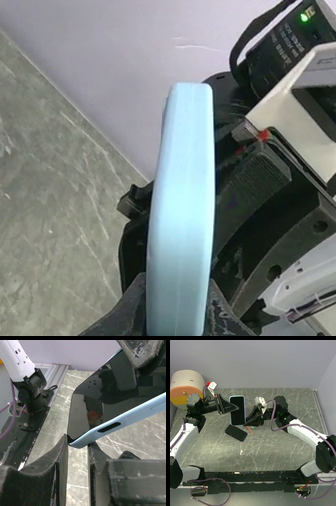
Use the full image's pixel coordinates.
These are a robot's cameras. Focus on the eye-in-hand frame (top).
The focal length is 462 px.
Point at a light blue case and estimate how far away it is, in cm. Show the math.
Position in the image: (180, 237)
Edges: (147, 280), (207, 285)
Size in the image = sqrt((207 - 147)^2 + (285 - 280)^2) = 60 px
Actual size: about 1.1 cm
Distance from the camera = focal length * actual size / size in the image = 462 * 1.1 / 60 = 8.5 cm
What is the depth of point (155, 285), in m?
0.087
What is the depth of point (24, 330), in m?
0.491
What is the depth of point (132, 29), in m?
0.733
